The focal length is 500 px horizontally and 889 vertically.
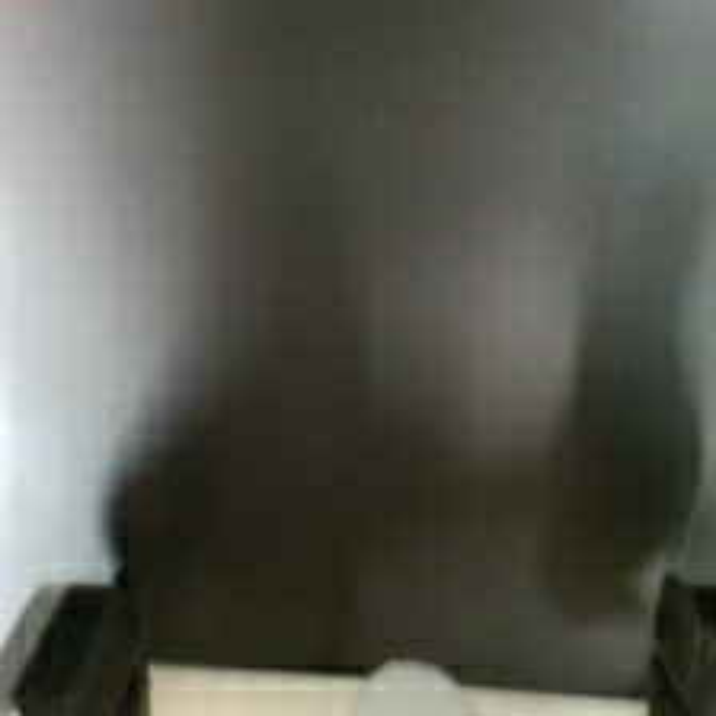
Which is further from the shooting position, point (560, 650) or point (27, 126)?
point (560, 650)

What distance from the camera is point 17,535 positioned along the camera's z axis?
83mm

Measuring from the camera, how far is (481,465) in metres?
0.081

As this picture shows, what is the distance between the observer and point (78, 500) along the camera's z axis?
3.20 inches

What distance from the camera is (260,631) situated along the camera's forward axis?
9.0 cm

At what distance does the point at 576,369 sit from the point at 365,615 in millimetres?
43

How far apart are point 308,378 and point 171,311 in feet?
0.066

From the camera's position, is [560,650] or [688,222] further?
[560,650]

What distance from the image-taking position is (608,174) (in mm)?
68

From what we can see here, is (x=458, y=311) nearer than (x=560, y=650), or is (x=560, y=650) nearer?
(x=458, y=311)

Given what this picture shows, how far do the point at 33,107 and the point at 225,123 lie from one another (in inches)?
0.94

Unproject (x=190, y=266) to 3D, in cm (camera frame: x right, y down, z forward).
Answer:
(-2.4, -0.7, 7.0)

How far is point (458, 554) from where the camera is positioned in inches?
3.41

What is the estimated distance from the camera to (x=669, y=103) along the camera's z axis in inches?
2.57

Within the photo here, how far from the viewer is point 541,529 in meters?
0.085

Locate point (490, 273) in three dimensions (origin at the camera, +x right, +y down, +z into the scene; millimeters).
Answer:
(18, -6, 72)

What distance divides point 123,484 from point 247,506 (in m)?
0.020

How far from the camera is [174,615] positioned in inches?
3.36

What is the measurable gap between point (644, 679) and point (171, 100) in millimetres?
100

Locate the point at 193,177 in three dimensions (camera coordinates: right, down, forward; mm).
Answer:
(-22, -13, 67)
